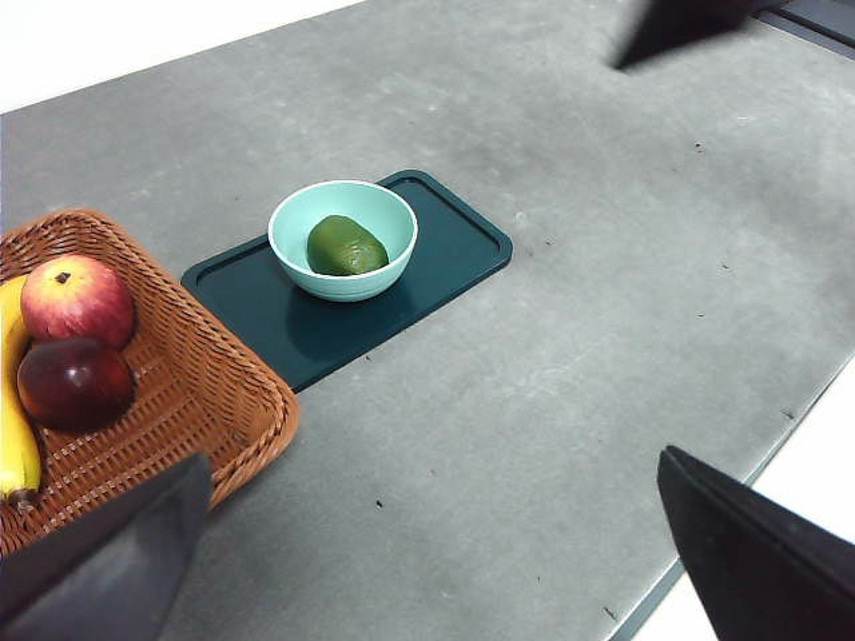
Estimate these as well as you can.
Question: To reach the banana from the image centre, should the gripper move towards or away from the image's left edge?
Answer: towards

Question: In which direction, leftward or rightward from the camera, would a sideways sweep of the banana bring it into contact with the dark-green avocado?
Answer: rightward

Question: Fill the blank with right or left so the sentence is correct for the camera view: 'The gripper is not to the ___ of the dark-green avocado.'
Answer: left

